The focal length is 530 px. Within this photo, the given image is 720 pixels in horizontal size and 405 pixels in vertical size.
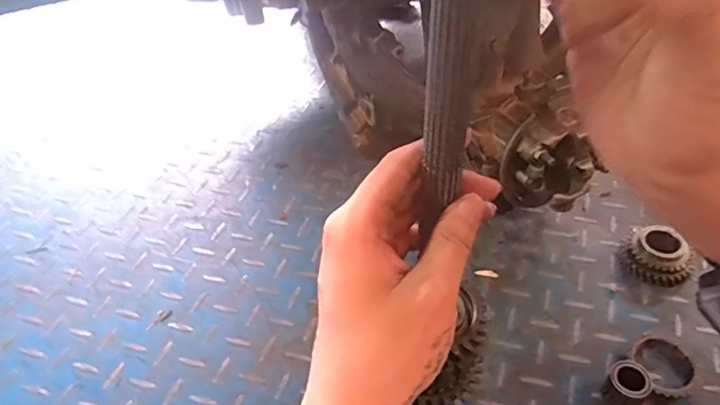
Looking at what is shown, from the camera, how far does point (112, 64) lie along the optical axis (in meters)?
0.807

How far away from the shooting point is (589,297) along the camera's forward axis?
0.465 m

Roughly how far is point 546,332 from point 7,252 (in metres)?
0.537

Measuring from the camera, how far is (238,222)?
1.866 ft

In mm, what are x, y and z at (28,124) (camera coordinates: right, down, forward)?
(-431, -102, 726)

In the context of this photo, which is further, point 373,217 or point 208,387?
point 208,387

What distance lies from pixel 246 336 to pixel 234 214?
15.4 cm

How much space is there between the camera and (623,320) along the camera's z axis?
444mm

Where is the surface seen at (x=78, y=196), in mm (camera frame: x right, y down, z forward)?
(-316, -6, 621)

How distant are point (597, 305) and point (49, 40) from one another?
0.872 meters

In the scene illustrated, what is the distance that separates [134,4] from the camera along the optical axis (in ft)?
2.957

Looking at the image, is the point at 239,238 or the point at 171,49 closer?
the point at 239,238

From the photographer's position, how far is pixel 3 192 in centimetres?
63.9

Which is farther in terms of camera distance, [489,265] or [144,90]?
[144,90]

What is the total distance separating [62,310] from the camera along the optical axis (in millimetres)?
509

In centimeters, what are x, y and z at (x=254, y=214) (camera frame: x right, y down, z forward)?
(-11.1, 1.4, 57.6)

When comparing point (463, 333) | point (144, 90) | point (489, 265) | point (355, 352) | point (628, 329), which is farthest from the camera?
point (144, 90)

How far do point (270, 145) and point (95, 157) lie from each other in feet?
0.699

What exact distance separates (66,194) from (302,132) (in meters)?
0.276

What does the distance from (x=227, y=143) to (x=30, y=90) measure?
33.2 cm

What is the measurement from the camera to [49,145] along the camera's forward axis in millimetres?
693

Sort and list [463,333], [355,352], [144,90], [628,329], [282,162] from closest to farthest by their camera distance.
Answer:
1. [355,352]
2. [463,333]
3. [628,329]
4. [282,162]
5. [144,90]

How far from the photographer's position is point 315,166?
2.045 ft
